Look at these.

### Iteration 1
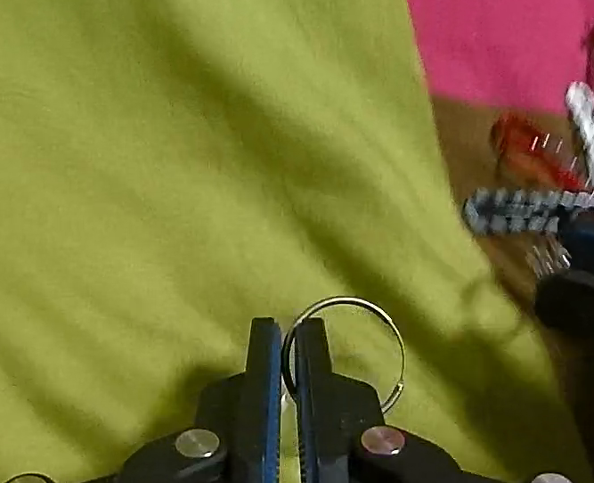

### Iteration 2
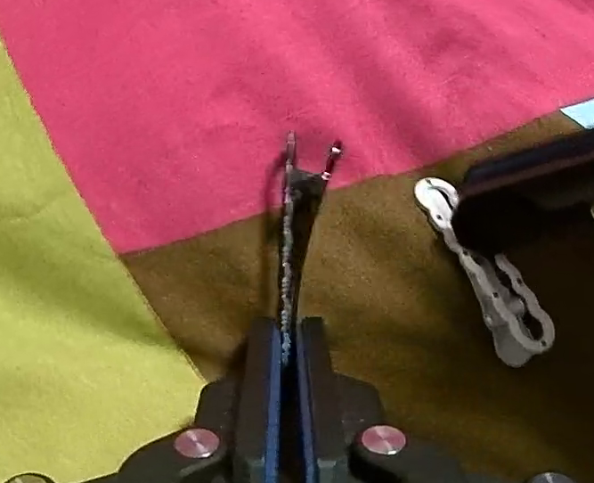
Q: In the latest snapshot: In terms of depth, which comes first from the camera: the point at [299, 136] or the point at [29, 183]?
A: the point at [29, 183]
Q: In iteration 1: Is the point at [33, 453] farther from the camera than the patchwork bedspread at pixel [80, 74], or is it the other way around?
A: the patchwork bedspread at pixel [80, 74]
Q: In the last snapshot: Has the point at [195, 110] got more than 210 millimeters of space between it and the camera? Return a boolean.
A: false
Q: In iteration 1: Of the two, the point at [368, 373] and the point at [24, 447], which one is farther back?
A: the point at [368, 373]
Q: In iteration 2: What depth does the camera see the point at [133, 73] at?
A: 121 millimeters
